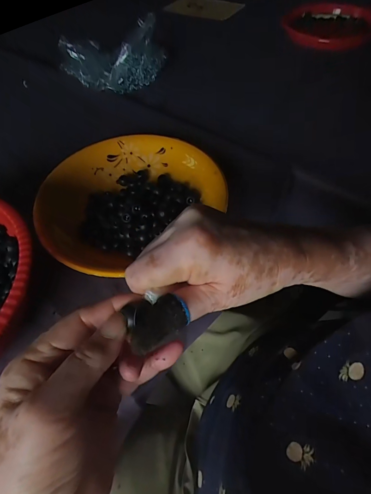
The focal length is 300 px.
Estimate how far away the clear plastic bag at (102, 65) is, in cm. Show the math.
Edges: (65, 72), (159, 46)
Real size ≈ 20.0 cm
Size in pixels = √((159 − 65)² + (72 − 46)²) = 98 px
Depth = focal length × real size / size in pixels = 300 × 20.0 / 98 = 61.2 cm
